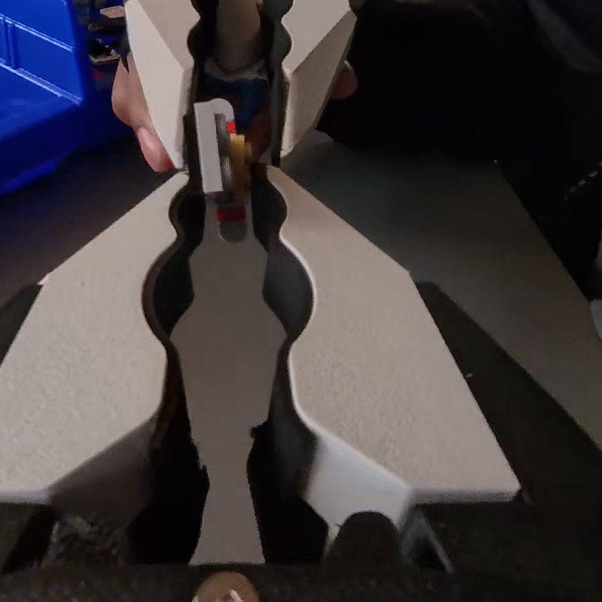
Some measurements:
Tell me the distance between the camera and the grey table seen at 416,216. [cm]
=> 35.8
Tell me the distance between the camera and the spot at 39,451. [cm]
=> 6.7
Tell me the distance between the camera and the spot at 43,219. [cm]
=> 28.3
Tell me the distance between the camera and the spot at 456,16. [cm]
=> 35.8
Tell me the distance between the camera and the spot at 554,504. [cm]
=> 7.0
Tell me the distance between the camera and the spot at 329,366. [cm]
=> 8.2
